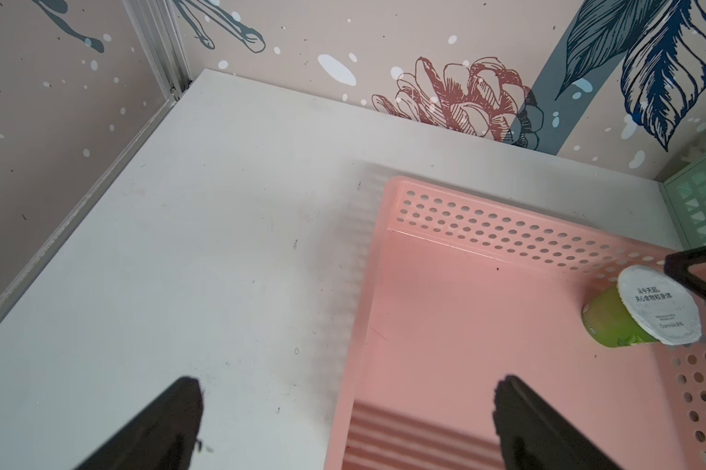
Prompt: Would moving the gripper left in the camera's view bring it closer to the wide Chobani cup at (646,309)?
Response: No

Prompt: To grab the wide Chobani cup at (646,309), should the operator jog the gripper to the right or left, as seen in the camera image?
Response: Right

Prompt: If this photo were flipped top to bottom, which half would the part of the pink basket at (484,274) appear in, right or left?
Response: Right

